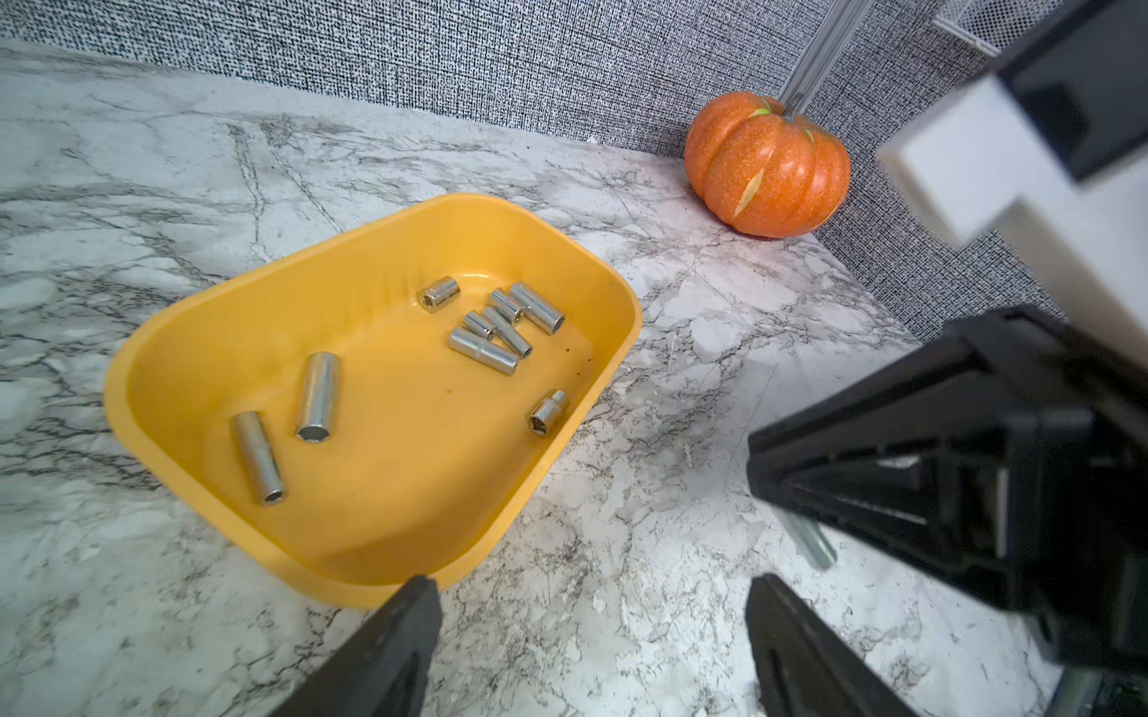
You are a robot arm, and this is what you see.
Question: I need the length of the orange pumpkin near x=767, y=168. (Unit: cm) Digits only.
Answer: 20.1

Question: In three-dimensional space, how far apart are the small socket near x=544, y=419 and the orange pumpkin near x=767, y=168, in cm? Digits only.
Answer: 40.2

Question: How far back from the lens is the small socket near x=544, y=419, in cm? Digits only.
Answer: 24.8

